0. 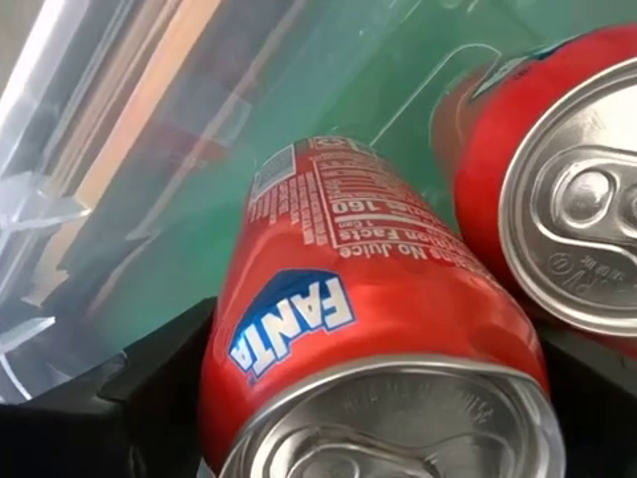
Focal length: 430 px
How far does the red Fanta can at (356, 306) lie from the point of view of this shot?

0.060 metres.

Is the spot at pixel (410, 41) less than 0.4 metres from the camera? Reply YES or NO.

YES.

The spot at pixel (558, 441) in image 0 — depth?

0.066 metres.

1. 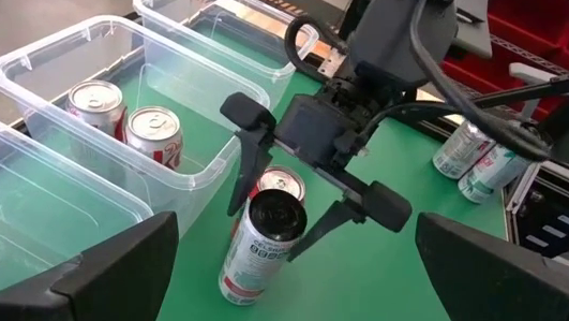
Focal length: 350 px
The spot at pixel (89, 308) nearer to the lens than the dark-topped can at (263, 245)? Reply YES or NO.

YES.

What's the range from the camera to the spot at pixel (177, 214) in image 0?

0.239 metres.

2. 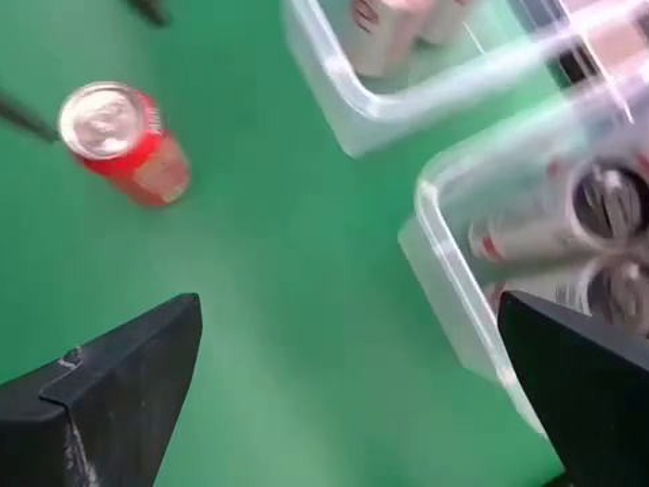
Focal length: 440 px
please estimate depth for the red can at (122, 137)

0.284 metres.

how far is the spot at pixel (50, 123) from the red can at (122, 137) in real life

0.176 metres.

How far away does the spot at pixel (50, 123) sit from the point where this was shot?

0.403 metres.

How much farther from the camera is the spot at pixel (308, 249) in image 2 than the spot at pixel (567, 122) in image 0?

0.336 metres.

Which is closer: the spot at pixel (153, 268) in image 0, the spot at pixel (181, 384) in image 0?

The spot at pixel (181, 384) in image 0.

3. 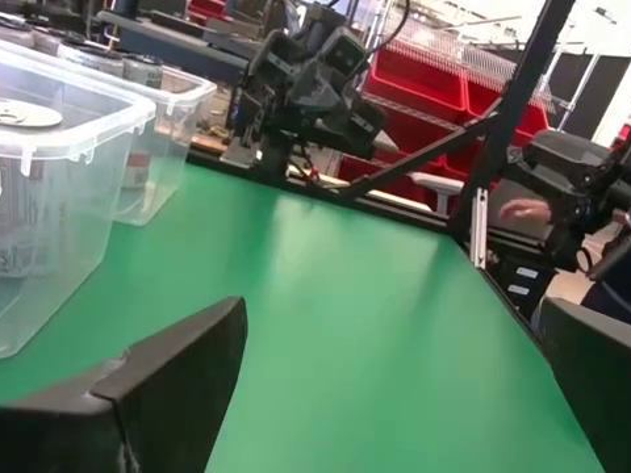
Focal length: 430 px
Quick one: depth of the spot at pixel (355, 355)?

0.374 metres.

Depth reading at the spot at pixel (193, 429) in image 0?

0.080 metres.

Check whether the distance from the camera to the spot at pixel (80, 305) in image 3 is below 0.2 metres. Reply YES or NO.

NO.

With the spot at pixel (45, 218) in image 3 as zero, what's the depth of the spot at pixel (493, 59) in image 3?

2.586 metres.

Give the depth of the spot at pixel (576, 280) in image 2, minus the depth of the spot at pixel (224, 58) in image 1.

-0.199 metres.

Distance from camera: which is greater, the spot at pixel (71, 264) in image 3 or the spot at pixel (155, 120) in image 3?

The spot at pixel (155, 120) in image 3.

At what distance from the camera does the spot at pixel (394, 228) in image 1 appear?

0.272 metres.

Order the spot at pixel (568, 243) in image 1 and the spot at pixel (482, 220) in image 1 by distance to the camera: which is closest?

The spot at pixel (482, 220) in image 1.

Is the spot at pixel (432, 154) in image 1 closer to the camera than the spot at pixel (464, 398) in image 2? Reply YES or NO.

NO.

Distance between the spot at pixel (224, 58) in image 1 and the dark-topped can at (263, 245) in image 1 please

0.283 metres.

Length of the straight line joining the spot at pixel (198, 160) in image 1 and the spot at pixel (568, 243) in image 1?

0.827 metres.

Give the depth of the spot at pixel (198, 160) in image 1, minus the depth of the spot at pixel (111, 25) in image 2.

0.096 metres.

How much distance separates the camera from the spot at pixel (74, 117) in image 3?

0.372 metres.

